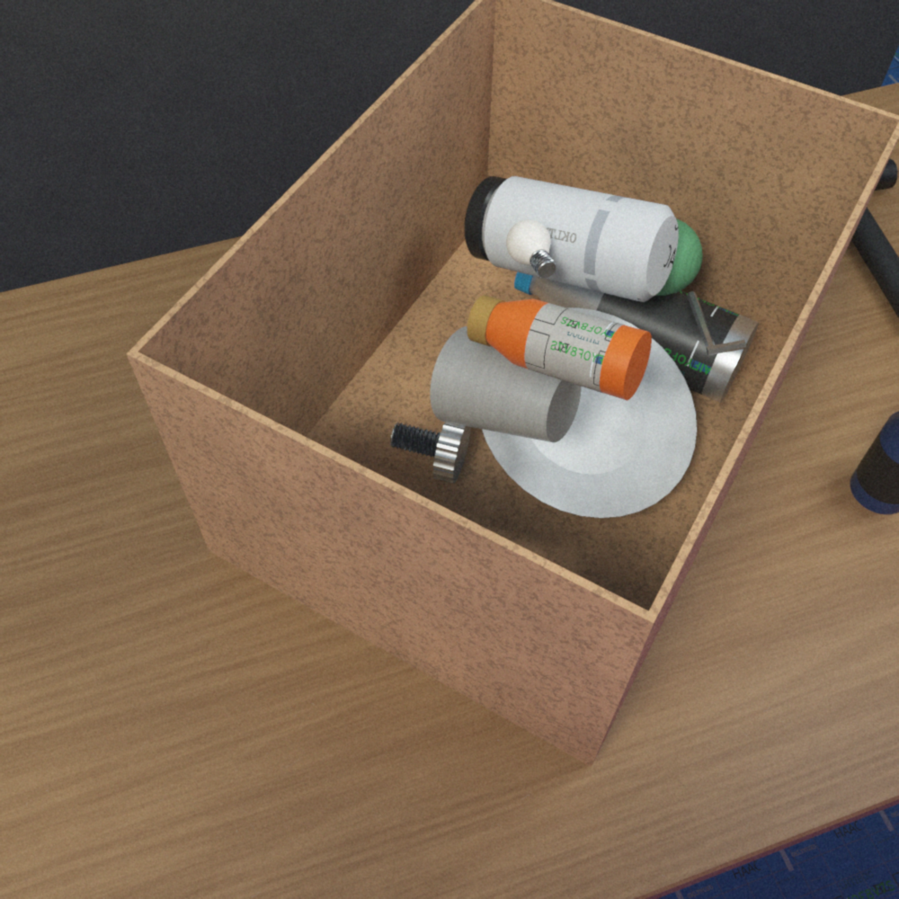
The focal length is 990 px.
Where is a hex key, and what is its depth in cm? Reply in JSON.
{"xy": [707, 332], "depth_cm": 70.7}
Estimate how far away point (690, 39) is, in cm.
117.5
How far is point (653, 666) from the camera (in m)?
0.65
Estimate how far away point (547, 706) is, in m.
0.58
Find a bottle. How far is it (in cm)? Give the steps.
Pixel: (563, 343)
Opposite edges: (468, 316), (645, 368)
Size in pixels = √((645 - 468)² + (368 - 316)²) = 184 px
Physical size ≈ 11.2 cm
Depth = focal length · physical size / size in pixels = 990 · 11.2 / 184 = 60.3 cm
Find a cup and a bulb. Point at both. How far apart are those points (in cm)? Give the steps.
Cup: at (499, 393), depth ≈ 61.9 cm
Bulb: at (531, 246), depth ≈ 64.9 cm
Offset in the image plane ≈ 10.1 cm
Depth offset = 64.9 - 61.9 = 3.0 cm
Straight-line distance = √(offset in the image plane² + depth offset²) = √(10.1² + 3.0²) = 10.5 cm
